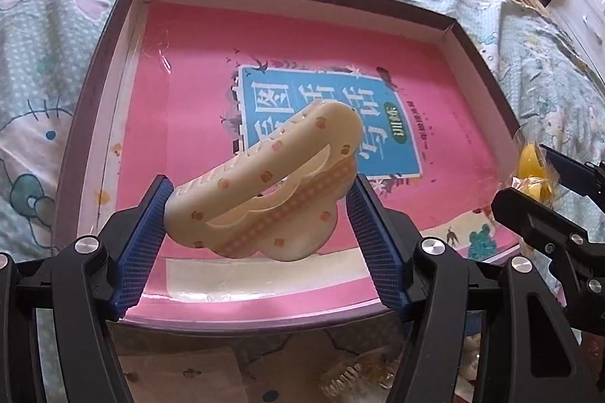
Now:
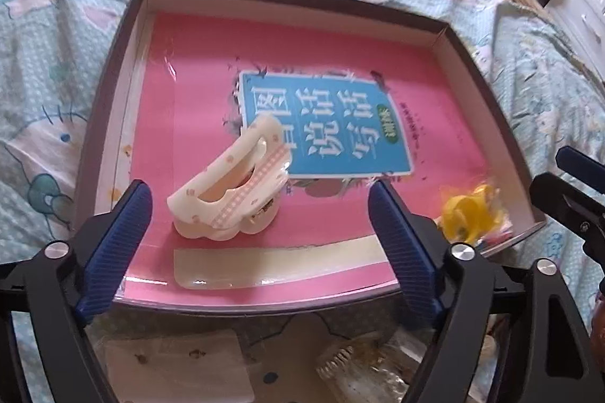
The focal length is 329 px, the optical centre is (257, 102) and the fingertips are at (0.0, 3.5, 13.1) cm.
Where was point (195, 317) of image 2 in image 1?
[189, 335]
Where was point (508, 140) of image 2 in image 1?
[517, 141]
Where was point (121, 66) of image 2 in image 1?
[112, 59]
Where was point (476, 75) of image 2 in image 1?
[485, 73]
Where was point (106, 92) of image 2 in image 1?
[94, 86]
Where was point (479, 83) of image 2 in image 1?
[487, 82]
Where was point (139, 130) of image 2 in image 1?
[129, 127]
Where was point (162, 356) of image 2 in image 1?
[153, 375]
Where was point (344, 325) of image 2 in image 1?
[350, 338]
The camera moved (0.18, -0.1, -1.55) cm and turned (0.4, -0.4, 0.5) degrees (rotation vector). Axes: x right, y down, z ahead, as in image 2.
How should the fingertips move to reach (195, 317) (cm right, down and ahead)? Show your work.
Match in image 1: (189, 335)
Lens distortion: too large to triangulate
Estimated depth ≈ 13.2 cm
Right of the camera ≈ -3.0 cm
Down from the camera ≈ 10.4 cm
Offset = (right, down, depth) − fingertips = (-3.0, 10.4, 13.2) − (0.0, 3.5, 13.1) = (-3.0, 6.9, 0.1) cm
If I closed now, would that point be between the fingertips? no
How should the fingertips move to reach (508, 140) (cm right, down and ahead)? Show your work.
Match in image 1: (517, 141)
Lens distortion: too large to triangulate
Estimated depth ≈ 21.8 cm
Right of the camera ≈ 21.3 cm
Down from the camera ≈ 3.3 cm
Offset = (right, down, depth) − fingertips = (21.3, 3.3, 21.8) − (0.0, 3.5, 13.1) = (21.3, -0.2, 8.7) cm
If I closed now, would that point be between the fingertips? no
